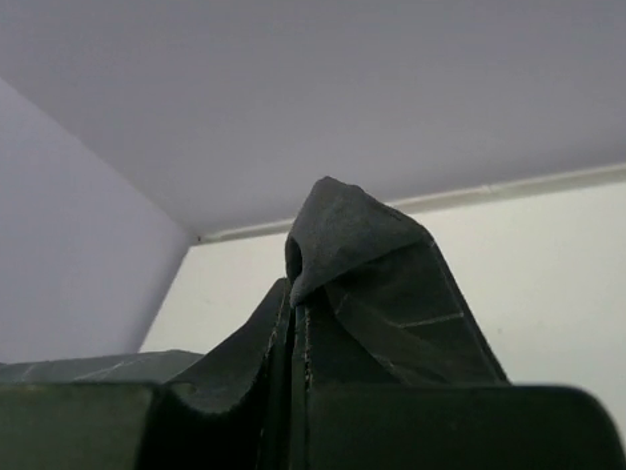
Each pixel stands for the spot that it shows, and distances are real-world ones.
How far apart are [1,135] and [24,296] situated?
0.264m

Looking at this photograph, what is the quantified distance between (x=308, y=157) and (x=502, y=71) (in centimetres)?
31.7

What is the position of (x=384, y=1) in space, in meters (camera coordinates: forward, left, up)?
(0.548, -0.076, 0.247)

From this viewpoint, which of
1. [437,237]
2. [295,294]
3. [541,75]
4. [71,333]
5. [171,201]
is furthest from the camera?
[171,201]

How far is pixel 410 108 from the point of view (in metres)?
0.658

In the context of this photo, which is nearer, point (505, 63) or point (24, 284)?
point (505, 63)

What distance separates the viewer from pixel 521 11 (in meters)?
0.513

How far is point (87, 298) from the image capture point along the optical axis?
93.1cm

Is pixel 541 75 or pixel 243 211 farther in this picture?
pixel 243 211

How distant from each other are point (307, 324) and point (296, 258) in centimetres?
3.0

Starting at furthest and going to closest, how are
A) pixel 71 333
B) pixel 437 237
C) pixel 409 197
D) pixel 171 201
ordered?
pixel 171 201, pixel 71 333, pixel 409 197, pixel 437 237

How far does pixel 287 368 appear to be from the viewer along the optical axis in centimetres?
8.9

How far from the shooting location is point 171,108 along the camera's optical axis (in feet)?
2.604

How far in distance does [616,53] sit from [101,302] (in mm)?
866

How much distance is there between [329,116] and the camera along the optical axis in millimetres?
711

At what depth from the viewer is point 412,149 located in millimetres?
715

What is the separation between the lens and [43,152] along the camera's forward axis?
899mm

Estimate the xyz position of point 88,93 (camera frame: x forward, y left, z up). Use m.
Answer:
(0.825, 0.355, 0.223)

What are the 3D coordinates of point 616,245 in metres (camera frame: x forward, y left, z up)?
(0.560, -0.327, -0.012)

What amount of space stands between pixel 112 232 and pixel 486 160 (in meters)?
0.678

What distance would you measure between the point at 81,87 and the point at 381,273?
2.672 ft

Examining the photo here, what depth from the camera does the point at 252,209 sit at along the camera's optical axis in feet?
3.159

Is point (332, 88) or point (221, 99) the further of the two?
point (221, 99)
